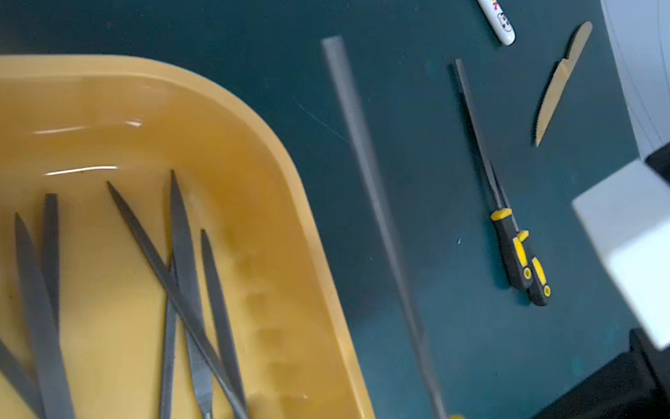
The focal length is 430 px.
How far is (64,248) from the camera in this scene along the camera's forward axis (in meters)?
0.181

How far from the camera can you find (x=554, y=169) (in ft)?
1.232

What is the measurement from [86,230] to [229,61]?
97 millimetres

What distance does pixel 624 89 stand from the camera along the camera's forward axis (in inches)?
20.26

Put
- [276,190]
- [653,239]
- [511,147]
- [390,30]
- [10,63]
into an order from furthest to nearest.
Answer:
[511,147] > [390,30] > [276,190] > [10,63] > [653,239]

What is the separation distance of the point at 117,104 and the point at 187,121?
0.067ft

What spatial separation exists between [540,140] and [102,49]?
325 millimetres

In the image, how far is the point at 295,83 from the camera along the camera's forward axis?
24.7 cm

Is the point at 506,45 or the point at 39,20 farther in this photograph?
the point at 506,45

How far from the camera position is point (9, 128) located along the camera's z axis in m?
0.158

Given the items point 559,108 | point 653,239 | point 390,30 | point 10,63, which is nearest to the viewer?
point 653,239

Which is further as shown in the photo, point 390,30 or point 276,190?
point 390,30

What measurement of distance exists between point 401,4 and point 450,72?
0.058 metres

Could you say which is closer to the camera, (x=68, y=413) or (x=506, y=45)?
(x=68, y=413)

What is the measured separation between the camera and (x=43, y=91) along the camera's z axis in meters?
0.144

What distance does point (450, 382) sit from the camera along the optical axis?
0.872 feet

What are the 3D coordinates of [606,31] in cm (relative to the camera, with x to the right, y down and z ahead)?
(34.6, -21.4, 49.0)

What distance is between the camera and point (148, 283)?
191 mm

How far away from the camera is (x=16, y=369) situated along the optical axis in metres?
0.168

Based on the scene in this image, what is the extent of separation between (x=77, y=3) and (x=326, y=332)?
16.0 centimetres

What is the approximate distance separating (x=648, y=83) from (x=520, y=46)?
0.265m

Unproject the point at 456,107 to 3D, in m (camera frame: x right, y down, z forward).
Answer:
(0.094, -0.072, 0.314)

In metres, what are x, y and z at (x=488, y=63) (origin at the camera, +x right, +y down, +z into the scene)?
(0.131, -0.116, 0.345)
